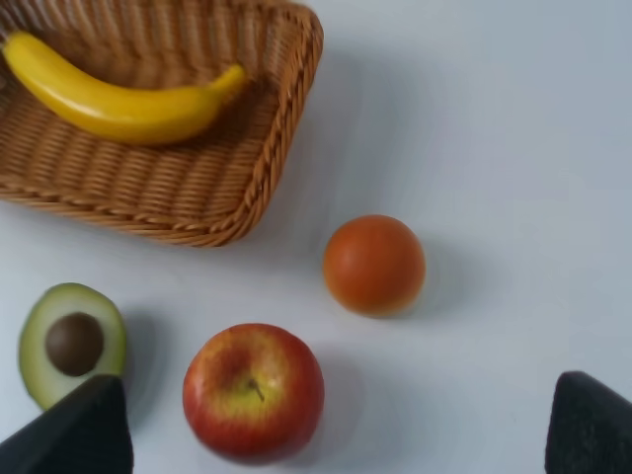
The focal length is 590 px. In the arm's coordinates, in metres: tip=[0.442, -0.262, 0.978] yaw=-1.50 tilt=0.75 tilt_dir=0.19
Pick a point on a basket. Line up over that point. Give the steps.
Basket: pixel (197, 208)
Spot straight below the gripper: (372, 436)
Offset right in the image ≈ -0.118 m
Offset up in the image ≈ 0.156 m
Image right, in the arm's axes = (cos(yaw), sin(yaw)) = (cos(-1.50), sin(-1.50)) = (0.071, -0.997)
Image up, in the arm's axes = (-sin(yaw), cos(yaw)) = (0.997, 0.071)
Move = offset right * image right + offset up * image up = -0.118 * (0.071, -0.997) + 0.156 * (0.997, 0.071) = (0.147, 0.129) m
New position = tip + move = (0.442, -0.262) + (0.147, 0.129) = (0.589, -0.133) m
Distance to move = sqrt(0.147^2 + 0.129^2) = 0.196 m
Lined up to begin with (within 0.02 m)? 0.196 >= 0.02, so no
